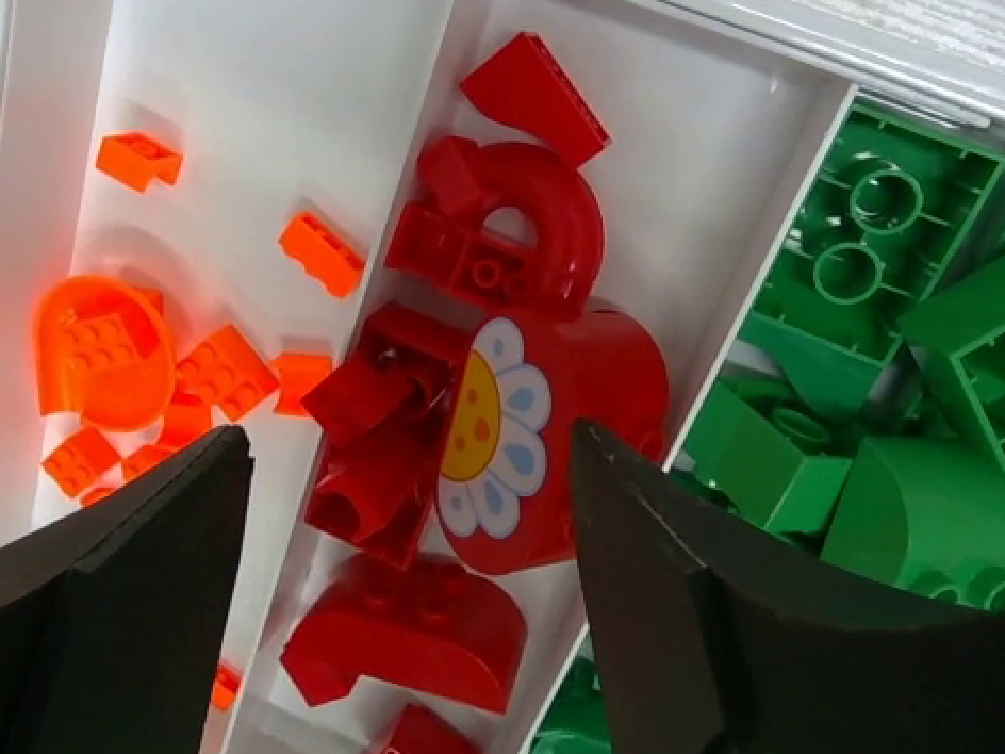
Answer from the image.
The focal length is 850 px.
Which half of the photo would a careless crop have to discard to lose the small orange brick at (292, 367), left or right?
Left.

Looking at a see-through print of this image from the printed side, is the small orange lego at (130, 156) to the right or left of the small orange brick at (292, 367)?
Left.

